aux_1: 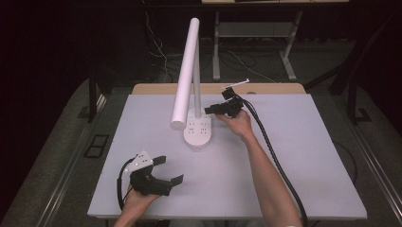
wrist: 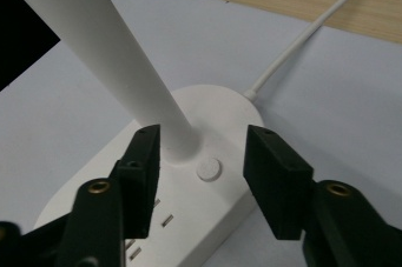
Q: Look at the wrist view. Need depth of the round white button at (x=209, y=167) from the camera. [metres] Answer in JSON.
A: {"estimate_m": 0.14}
